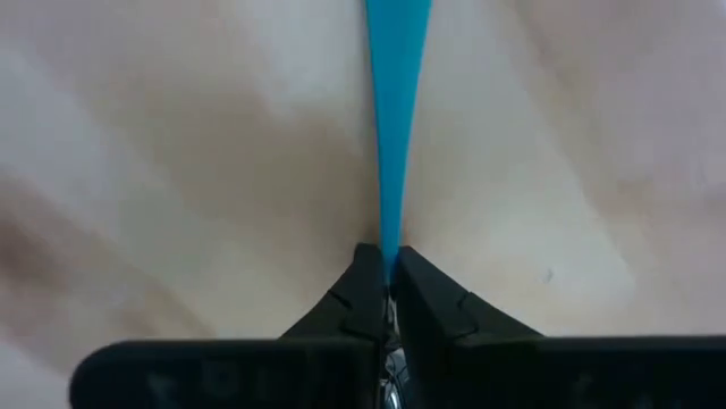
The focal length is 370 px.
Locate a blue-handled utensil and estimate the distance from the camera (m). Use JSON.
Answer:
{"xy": [395, 135], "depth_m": 0.094}

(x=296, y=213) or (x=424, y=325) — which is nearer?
(x=424, y=325)

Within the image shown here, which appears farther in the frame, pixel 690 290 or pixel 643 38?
pixel 690 290

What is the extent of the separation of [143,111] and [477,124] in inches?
3.34

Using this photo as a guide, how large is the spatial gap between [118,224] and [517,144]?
0.371ft

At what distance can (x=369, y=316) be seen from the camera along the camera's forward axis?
0.066m

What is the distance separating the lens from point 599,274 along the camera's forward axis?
116mm

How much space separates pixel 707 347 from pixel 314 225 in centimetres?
8.6

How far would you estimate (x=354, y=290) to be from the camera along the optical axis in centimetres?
7.6

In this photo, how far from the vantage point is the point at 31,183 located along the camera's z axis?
98mm

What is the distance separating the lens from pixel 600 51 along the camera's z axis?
88 millimetres

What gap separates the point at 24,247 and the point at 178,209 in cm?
4.8

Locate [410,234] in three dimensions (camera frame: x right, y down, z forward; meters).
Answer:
(0.014, 0.009, 0.108)

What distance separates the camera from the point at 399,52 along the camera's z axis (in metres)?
0.086

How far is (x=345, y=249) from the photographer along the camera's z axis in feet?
0.361

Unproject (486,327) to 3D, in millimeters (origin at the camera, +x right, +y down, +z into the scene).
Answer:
(21, 20, 61)

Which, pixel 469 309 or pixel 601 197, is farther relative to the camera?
pixel 601 197

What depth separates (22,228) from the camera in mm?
104
